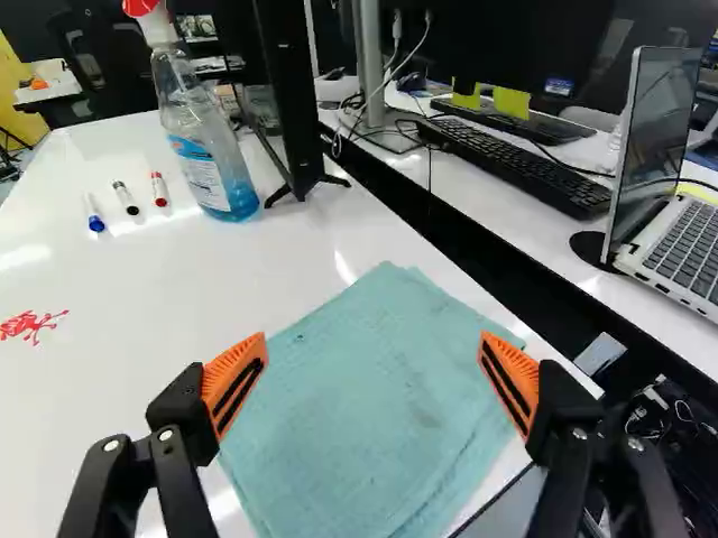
Query: Estimate, in the real 3D scene, the distance from the monitor at pixel 286,94 to the table at pixel 125,275.
A. 30 centimeters
B. 115 centimeters
C. 15 centimeters
D. 58 centimeters
Result: A
Query: Estimate, in the real 3D scene, the distance from pixel 144,483 to pixel 205,118.
A. 39 centimeters
B. 22 centimeters
C. 67 centimeters
D. 13 centimeters
Result: A
Query: Estimate, in the real 3D scene, the distance from pixel 390,240 to pixel 85,279.
A. 140 centimeters
B. 21 centimeters
C. 74 centimeters
D. 39 centimeters
Result: D
Query: Estimate, in the real 3D scene, the distance from the bottle at pixel 211,157 to pixel 406,35.
A. 87 centimeters
B. 51 centimeters
C. 30 centimeters
Result: B
Query: Estimate, in the real 3D scene, the distance from pixel 535,337 to pixel 240,316.
A. 18 centimeters
B. 31 centimeters
Result: B
Query: How far back from the lens is the table at pixel 125,275?
A. 55 centimeters
B. 33 centimeters
Result: B
Query: Tell me the distance from the viewpoint to the bottle at pixel 211,157.
A. 79 centimeters
B. 52 centimeters
C. 34 centimeters
D. 119 centimeters
Result: C
Query: Looking at this photo, what's the depth of the monitor at pixel 286,94?
A. 30 centimeters
B. 16 centimeters
Result: A
